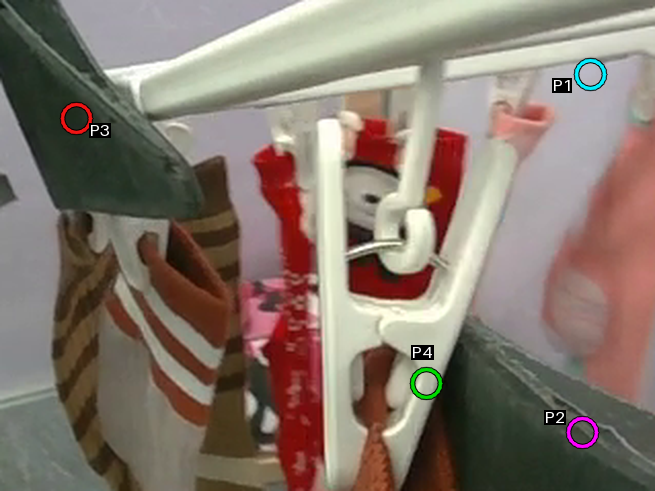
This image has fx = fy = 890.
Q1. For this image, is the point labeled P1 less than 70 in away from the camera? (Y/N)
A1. Y

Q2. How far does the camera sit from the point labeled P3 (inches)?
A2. Maybe 8.6 in.

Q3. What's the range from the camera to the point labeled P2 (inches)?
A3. Maybe 3.8 in.

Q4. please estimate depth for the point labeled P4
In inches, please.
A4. Its depth is about 4.9 in.

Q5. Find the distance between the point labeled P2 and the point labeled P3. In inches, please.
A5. Roughly 6.3 in in a straight line.

